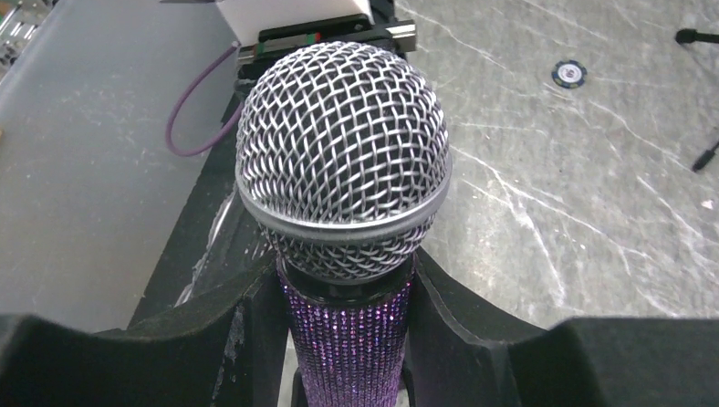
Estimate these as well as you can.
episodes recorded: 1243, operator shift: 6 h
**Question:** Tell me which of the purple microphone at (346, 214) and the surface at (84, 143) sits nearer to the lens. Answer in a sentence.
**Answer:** The purple microphone at (346, 214) is closer to the camera.

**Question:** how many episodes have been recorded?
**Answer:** 1243 episodes

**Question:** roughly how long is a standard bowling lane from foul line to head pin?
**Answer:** 60 feet, about 18.3 m

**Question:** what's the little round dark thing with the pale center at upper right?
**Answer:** a poker chip

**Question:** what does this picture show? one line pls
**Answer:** A gripper holding a sparkly purple microphone above a grey marble-look surface.

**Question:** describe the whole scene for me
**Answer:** A microphone with a silver mesh head and a sparkly purple handle is held between two black gripper fingers. Behind it is a grey marble-patterned surface with a poker chip and some black items near the right edge. A purple cable and a white and metal device are near the top, with a plain grey surface on the left.

